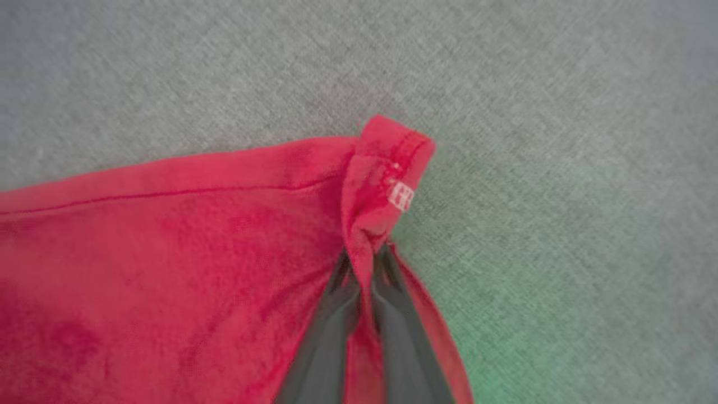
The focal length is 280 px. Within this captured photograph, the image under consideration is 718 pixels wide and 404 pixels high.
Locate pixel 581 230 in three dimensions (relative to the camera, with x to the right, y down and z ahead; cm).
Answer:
(7.6, 1.0, 9.2)

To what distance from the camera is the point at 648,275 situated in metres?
0.094

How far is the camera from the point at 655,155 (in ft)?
0.306

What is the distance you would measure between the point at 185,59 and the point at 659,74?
163 mm

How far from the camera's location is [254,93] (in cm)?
8.5

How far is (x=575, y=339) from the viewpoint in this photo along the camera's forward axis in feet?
0.305

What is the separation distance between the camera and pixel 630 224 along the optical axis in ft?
0.305

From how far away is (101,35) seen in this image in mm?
83

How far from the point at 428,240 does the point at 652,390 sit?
0.354 feet

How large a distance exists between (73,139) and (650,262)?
0.657 ft

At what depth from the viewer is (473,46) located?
0.088 metres

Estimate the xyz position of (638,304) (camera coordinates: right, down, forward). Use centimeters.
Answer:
(10.1, 3.8, 9.4)

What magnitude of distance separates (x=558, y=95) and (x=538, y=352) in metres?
0.087

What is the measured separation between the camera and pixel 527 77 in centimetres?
8.9

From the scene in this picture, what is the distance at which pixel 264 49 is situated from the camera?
0.277 feet

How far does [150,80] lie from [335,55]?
5.8cm

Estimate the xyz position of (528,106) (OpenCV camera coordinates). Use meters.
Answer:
(0.056, -0.031, 0.089)

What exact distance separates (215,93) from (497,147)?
0.090 m
